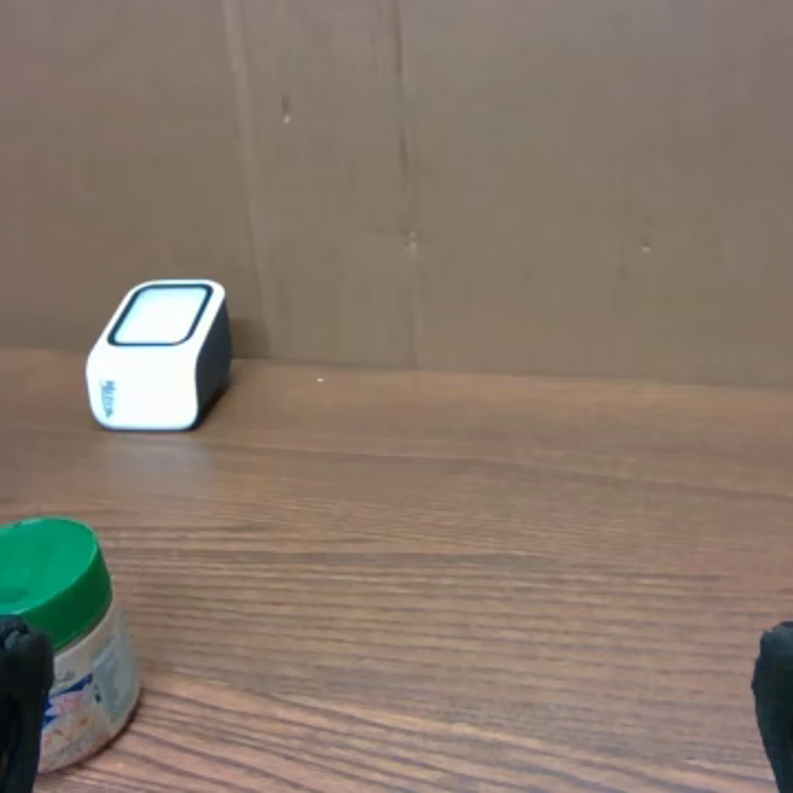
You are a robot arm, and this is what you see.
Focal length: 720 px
### fingertips—the round green lid distance (centimeters)? No need to be exact.
Approximately 24 cm.

